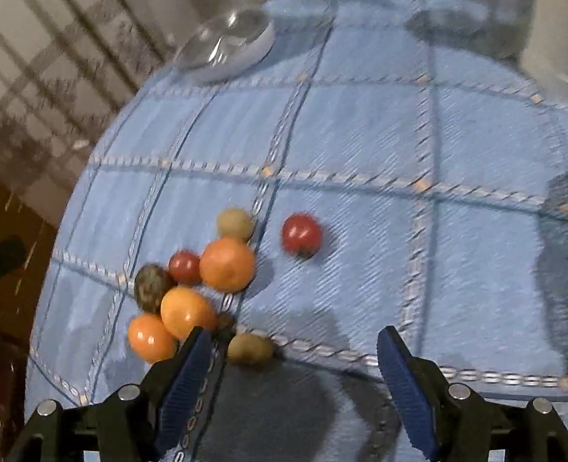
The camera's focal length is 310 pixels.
Estimate, in the real 3D scene, the distance from the surface at 67,125 to the surface at 368,324. [inches] No need to be exact. Write numbers in words.
forty-five inches
What's the depth to the surface at 55,178? [inches] No need to be exact. Write numbers in words.
forty-seven inches
I'd like the distance from the camera to the surface at 283,261. [inches] No need to be exact. Write numbers in words.
nine inches
